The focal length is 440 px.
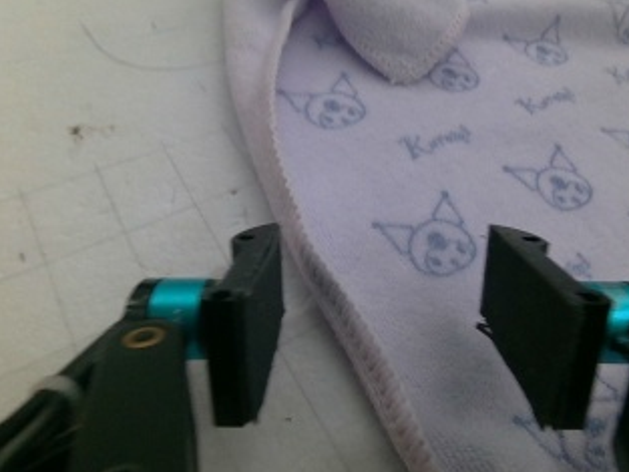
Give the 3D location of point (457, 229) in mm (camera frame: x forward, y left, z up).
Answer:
(120, -40, 2)

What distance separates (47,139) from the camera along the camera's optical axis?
0.438 feet

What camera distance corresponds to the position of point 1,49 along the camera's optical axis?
153 mm

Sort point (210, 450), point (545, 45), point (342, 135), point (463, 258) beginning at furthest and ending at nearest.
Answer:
point (545, 45), point (342, 135), point (463, 258), point (210, 450)

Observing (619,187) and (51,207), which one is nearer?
(51,207)

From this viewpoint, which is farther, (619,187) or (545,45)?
(545,45)

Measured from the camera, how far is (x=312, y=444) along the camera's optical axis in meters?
0.095

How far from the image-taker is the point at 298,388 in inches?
3.98

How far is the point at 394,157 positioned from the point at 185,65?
0.271 ft

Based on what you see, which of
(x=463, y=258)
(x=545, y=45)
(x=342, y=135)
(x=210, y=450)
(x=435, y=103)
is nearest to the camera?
(x=210, y=450)

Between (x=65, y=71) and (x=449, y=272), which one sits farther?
(x=65, y=71)

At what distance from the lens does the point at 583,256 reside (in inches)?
5.00

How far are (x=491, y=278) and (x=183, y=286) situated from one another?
2.46 inches

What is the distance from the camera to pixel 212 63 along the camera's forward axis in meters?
0.160

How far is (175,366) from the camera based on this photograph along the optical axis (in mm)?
62

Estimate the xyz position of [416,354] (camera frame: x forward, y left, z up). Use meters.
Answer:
(0.109, -0.026, -0.030)

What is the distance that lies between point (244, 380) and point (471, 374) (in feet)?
0.207

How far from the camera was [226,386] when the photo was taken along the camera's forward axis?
0.072 m

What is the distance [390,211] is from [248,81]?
6.5 centimetres

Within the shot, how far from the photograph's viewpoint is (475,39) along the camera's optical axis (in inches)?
7.43

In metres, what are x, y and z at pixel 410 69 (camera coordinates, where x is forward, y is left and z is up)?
(0.165, -0.037, 0.064)

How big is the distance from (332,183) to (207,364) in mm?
67
